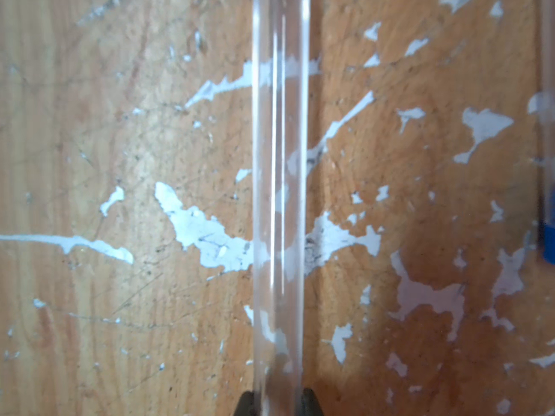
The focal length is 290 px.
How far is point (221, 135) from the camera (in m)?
0.08
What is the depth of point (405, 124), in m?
0.08
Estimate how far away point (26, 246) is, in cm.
9.4
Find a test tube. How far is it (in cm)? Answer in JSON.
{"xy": [279, 8], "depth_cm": 7.4}
